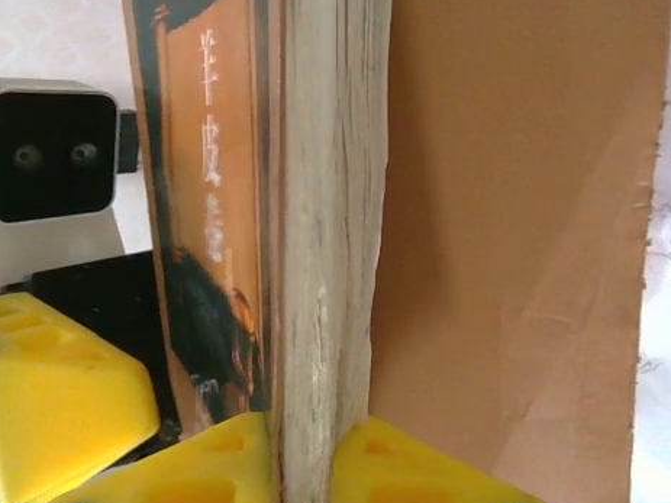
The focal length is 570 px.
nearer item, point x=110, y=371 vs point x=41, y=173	Point x=110, y=371
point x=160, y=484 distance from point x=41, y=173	14.0 cm
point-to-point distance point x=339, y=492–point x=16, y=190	15.3 cm
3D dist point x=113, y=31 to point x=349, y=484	76.3 cm
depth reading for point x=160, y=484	7.1 cm
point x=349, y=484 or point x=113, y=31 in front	Point x=349, y=484
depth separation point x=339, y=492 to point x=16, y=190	10.4 cm
